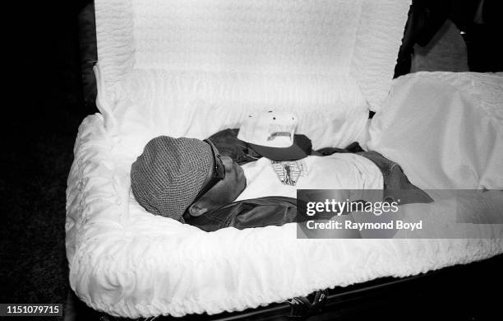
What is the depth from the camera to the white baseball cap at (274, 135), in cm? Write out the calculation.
Opposite edges: (237, 138), (309, 139)
Actual size parallel to the image plane ≈ 23.2 cm
Size in the image = √((309 − 237)² + (139 − 138)²) = 72 px
Focal length ≈ 330 px
Distance = focal length × actual size ÷ size in the image = 330 × 23.2 ÷ 72 = 106.3 cm
